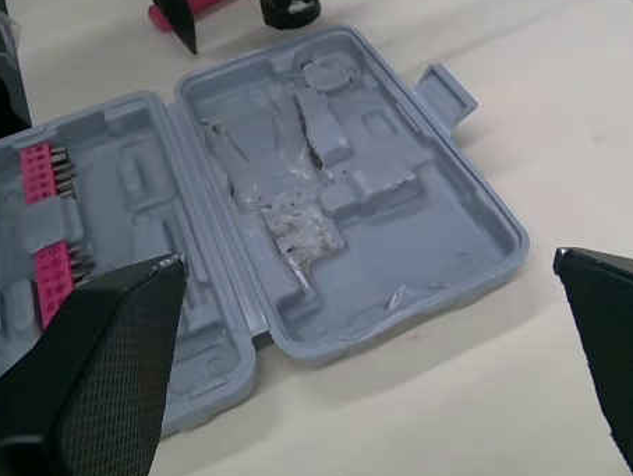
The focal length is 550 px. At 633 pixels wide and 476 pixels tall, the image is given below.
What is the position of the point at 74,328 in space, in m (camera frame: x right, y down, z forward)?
(-0.030, 0.011, 0.069)

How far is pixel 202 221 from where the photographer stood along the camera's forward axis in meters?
0.265

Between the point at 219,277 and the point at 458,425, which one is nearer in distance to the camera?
the point at 458,425

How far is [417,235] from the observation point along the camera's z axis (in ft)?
0.862

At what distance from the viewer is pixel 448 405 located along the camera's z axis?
22.2 cm

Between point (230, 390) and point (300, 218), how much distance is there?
0.095m

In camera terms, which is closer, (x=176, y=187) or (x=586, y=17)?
(x=176, y=187)

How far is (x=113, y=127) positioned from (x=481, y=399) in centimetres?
24.7

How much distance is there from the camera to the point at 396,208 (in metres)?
0.272

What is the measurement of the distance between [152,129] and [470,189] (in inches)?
7.29

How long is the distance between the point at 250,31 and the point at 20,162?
17.6 centimetres

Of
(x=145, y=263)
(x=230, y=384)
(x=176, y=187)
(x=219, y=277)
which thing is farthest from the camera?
(x=176, y=187)

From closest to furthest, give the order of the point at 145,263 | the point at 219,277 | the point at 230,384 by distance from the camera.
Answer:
1. the point at 145,263
2. the point at 230,384
3. the point at 219,277

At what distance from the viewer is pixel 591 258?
3.46 inches

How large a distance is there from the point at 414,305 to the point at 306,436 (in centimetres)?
6.8

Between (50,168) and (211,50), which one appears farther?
(211,50)

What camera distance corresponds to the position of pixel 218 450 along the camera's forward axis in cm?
22.2

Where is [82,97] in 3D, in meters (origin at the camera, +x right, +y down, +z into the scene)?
(-0.155, -0.094, 0.360)

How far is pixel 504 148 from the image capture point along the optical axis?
0.972ft

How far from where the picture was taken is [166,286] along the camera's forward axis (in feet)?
0.301

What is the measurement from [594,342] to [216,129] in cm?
26.5

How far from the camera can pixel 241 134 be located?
1.029ft

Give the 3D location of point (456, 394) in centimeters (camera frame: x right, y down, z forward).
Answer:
(5.7, 6.4, 22.4)
